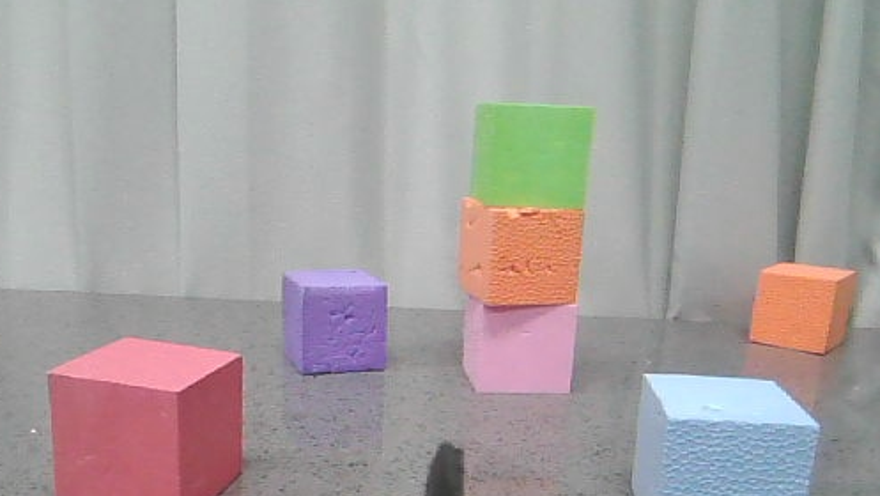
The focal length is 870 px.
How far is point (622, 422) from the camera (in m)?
0.52
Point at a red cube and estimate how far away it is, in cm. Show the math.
Pixel: (146, 410)
Edge pixels: (54, 432), (241, 432)
Size in pixels = 241 - 54 = 187 px
Actual size ≈ 8.0 cm
Distance = focal length × actual size / size in pixels = 870 × 8.0 / 187 = 37.2 cm
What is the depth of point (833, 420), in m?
0.54
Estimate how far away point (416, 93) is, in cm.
73.9
